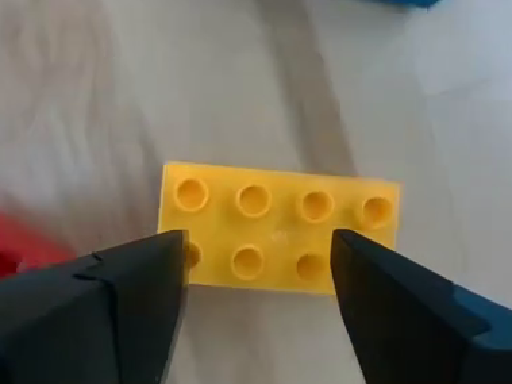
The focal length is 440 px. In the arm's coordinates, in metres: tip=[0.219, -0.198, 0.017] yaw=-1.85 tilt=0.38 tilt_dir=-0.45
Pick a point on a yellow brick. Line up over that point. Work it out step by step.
Yellow brick: pixel (277, 227)
Where the gripper would land: (254, 249)
Offset right in the picture ≈ 0.006 m
Offset up in the picture ≈ 0.006 m
Picture right, in the arm's axes = (cos(yaw), sin(yaw)) = (cos(-1.85), sin(-1.85)) = (-0.276, -0.961)
Picture up, in the arm's axes = (-sin(yaw), cos(yaw)) = (0.961, -0.276)
Move = offset right × picture right + offset up × picture up = 0.006 × (-0.276, -0.961) + 0.006 × (0.961, -0.276) = (0.004, -0.007) m
New position = tip + move = (0.219, -0.198) + (0.004, -0.007) = (0.223, -0.205) m
Distance to move = √(0.004² + (-0.007)²) = 0.008 m
Lined up before moving (within 0.02 m)? 0.008 < 0.02, so yes
